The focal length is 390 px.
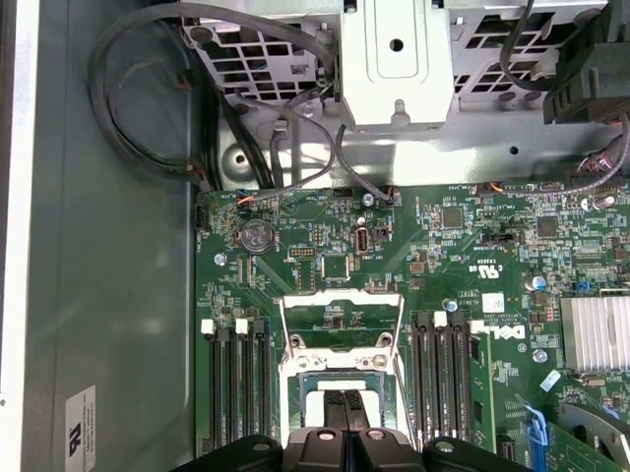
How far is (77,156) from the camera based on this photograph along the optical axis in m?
0.138

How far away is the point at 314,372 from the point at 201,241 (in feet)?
0.355

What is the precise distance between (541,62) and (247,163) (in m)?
0.188

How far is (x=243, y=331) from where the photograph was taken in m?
0.228

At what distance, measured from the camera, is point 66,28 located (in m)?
0.134

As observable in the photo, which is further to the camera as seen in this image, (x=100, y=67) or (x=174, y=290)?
(x=174, y=290)

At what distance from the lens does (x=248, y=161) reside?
10.52 inches

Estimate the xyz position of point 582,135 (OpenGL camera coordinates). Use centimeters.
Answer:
(18.0, 7.1, -25.8)

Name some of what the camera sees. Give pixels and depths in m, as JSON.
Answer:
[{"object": "green board", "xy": [394, 247], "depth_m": 0.244}]

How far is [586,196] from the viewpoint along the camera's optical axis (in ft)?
0.793

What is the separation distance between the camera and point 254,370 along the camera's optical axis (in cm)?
23.9

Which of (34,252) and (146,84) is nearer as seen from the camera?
(34,252)

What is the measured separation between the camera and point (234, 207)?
9.89 inches

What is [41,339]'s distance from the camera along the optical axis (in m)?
0.119

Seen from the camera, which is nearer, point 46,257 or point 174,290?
point 46,257

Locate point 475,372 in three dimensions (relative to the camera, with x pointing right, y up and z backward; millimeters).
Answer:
(92, -75, -221)

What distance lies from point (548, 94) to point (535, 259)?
9.7 centimetres

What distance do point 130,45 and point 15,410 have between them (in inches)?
5.83
